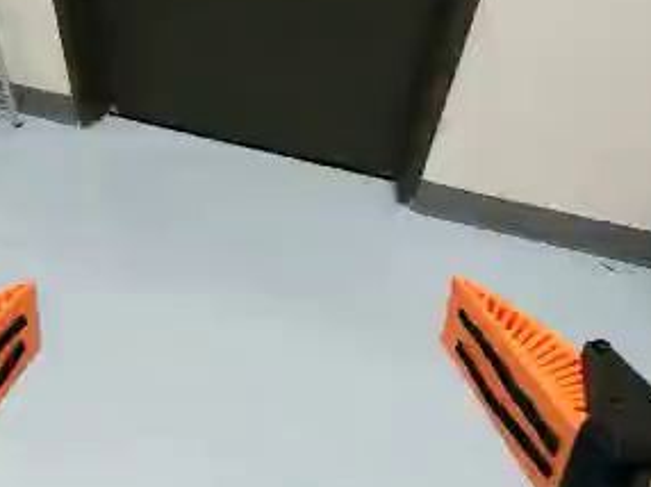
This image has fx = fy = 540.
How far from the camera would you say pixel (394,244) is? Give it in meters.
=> 1.314 meters.
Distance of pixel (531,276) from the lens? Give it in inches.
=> 51.7 inches.
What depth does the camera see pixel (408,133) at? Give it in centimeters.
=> 133.9 centimeters.
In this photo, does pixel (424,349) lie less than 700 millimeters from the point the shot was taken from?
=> No.
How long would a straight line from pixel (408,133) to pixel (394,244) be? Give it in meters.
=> 0.272 meters.
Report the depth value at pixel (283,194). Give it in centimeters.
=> 137.5 centimeters.
